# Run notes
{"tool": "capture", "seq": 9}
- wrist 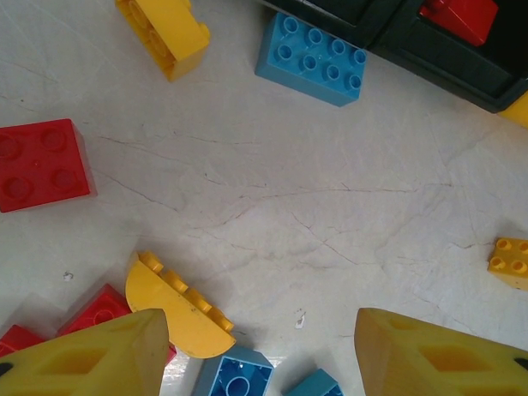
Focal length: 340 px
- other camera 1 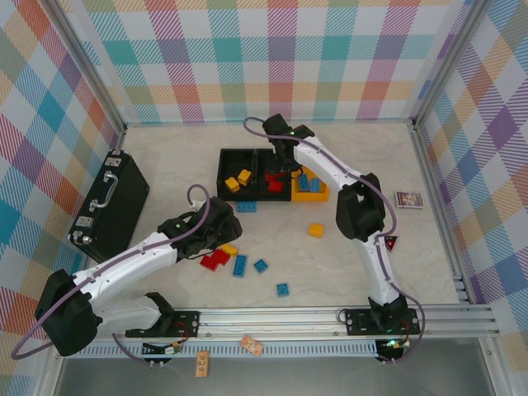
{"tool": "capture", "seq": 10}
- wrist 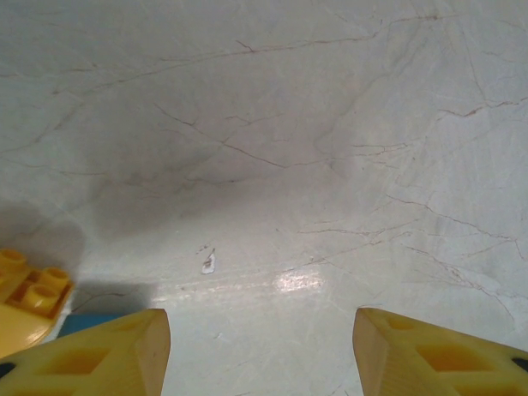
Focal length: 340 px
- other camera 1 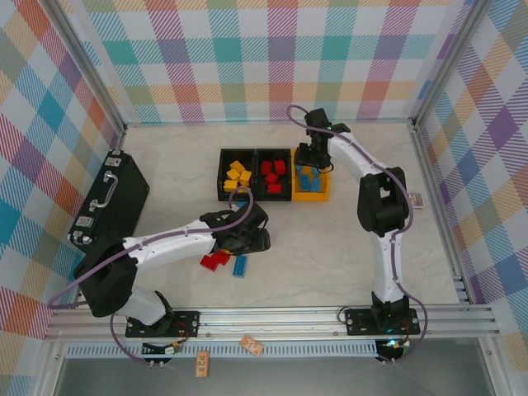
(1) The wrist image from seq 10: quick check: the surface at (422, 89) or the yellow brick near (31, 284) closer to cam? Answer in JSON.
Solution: {"answer": "yellow brick near (31, 284)"}
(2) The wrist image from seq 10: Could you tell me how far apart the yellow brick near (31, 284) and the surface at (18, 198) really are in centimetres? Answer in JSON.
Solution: {"answer_cm": 3.3}
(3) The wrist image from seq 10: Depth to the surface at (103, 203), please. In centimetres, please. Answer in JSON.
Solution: {"answer_cm": 13.0}
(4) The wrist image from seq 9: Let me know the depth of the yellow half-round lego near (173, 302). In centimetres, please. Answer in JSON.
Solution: {"answer_cm": 15.4}
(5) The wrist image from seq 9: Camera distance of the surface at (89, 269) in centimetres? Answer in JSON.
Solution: {"answer_cm": 16.9}
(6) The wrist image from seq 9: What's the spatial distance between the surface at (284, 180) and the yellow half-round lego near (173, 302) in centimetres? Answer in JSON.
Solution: {"answer_cm": 9.9}
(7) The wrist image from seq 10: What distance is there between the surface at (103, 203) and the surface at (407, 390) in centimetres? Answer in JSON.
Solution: {"answer_cm": 11.7}
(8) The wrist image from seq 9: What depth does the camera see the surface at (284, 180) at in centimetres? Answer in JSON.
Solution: {"answer_cm": 21.1}
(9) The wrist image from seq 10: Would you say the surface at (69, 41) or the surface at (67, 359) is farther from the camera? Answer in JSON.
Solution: {"answer": "surface at (69, 41)"}
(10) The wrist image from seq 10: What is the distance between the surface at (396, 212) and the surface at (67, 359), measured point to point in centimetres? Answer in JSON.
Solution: {"answer_cm": 15.7}
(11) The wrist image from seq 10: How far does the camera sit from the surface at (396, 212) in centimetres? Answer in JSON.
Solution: {"answer_cm": 17.7}
